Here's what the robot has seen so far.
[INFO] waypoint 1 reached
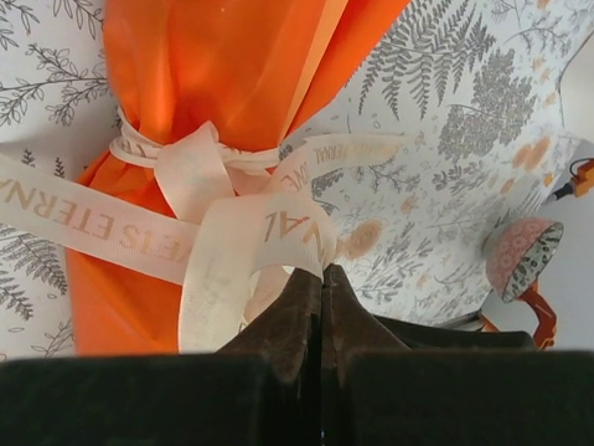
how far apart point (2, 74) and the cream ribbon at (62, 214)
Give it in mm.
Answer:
56 millimetres.
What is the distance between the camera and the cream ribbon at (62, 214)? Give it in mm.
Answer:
194 millimetres.
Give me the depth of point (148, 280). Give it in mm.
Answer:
209 millimetres.
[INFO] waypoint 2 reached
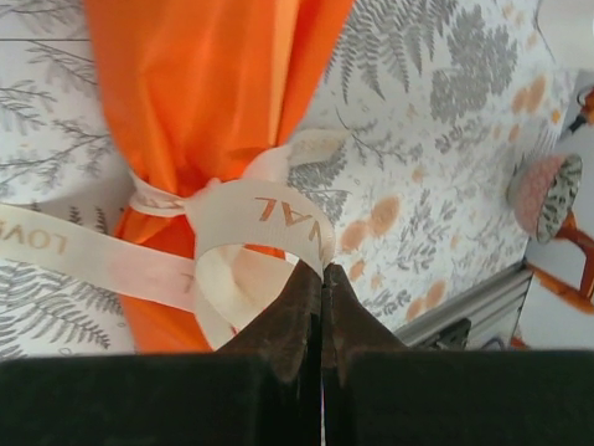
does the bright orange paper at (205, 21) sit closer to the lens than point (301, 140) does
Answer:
Yes.
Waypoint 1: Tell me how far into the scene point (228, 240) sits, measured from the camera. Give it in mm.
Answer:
162 millimetres.
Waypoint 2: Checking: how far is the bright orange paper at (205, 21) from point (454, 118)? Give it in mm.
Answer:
324 millimetres.
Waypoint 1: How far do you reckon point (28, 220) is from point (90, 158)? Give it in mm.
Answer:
41 millimetres.
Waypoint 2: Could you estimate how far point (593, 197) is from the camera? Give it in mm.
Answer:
706 millimetres.
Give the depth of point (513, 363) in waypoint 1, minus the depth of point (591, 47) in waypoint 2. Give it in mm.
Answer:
-456 millimetres.
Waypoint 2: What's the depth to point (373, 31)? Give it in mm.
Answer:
341 millimetres.
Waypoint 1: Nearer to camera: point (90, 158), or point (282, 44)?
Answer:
Point (282, 44).
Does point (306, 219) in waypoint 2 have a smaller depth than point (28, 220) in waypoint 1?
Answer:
Yes.
